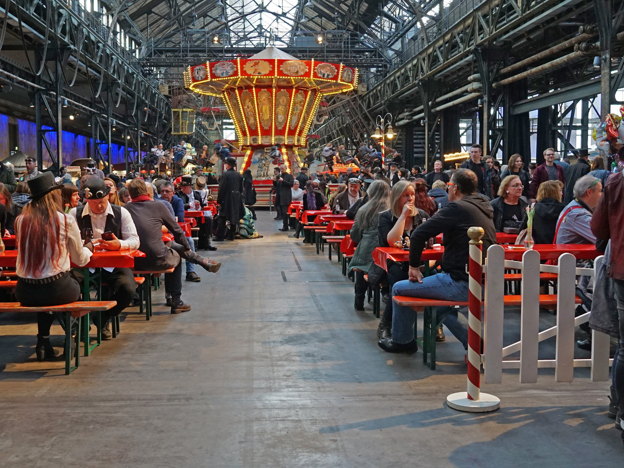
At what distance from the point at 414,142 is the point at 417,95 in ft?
17.8

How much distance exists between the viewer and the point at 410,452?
356 centimetres

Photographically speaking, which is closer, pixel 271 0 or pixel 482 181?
pixel 482 181

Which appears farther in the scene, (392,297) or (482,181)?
(482,181)

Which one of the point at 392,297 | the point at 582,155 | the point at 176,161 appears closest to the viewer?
the point at 392,297

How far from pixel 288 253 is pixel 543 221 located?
5.97 metres

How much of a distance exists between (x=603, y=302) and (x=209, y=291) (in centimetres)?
541

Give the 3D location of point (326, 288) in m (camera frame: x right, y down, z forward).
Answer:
(0.17, 0.68, 8.61)

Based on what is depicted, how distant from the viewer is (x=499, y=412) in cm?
418

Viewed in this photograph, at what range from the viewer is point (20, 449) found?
3.46 m

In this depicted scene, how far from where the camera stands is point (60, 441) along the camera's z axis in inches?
141

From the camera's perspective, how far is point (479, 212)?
16.5 ft

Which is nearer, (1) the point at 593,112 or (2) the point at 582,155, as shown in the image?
(2) the point at 582,155

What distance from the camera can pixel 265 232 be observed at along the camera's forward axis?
54.4ft

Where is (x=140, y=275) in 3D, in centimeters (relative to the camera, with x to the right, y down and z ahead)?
(-179, 43, 711)

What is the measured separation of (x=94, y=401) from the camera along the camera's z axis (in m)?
4.25

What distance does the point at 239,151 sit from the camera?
27.0 metres

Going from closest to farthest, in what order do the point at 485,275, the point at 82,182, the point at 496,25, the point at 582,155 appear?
1. the point at 485,275
2. the point at 82,182
3. the point at 582,155
4. the point at 496,25

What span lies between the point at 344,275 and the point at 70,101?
550 inches

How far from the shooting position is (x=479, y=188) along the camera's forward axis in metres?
12.4

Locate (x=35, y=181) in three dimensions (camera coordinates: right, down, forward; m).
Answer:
(-1.94, -0.37, 4.72)

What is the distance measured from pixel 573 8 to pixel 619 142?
680 cm

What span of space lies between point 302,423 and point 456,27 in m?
18.1
